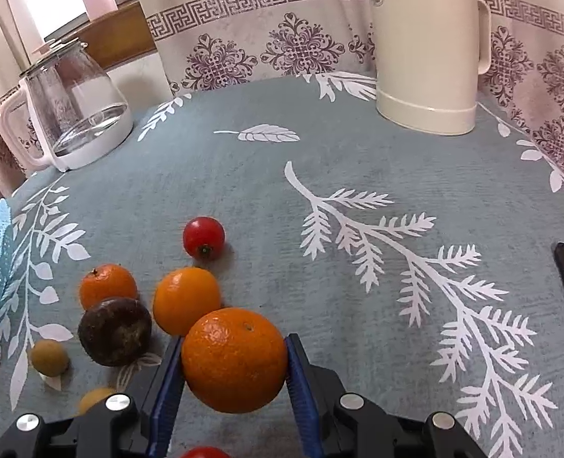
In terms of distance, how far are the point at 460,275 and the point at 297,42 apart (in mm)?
473

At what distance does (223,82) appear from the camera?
532 millimetres

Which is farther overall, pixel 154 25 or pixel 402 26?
pixel 154 25

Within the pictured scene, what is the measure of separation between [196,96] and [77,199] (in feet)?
0.893

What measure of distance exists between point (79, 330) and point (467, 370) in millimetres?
207

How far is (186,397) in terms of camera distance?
137mm

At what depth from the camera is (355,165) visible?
259mm

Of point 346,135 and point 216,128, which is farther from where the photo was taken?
point 216,128

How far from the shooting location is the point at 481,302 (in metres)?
0.152

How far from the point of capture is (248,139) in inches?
12.71

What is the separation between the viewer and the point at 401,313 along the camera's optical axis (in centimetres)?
15.6

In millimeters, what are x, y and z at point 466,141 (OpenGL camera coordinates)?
(198, 97, -281)

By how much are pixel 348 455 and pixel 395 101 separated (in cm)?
33.3

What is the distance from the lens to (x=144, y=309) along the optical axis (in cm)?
15.9

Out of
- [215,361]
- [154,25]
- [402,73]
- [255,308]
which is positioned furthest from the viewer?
[154,25]

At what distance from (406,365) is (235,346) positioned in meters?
0.091

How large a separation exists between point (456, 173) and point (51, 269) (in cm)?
37.5

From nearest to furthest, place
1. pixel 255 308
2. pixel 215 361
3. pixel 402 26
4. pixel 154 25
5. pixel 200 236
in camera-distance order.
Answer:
pixel 215 361 < pixel 255 308 < pixel 200 236 < pixel 402 26 < pixel 154 25

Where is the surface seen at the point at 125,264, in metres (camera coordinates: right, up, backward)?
(-0.120, -0.026, -0.218)

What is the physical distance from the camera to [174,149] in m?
0.342

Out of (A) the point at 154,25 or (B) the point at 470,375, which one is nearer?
(B) the point at 470,375

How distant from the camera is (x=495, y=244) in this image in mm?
180

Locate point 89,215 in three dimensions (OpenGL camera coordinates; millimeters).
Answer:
(-197, 19, -279)
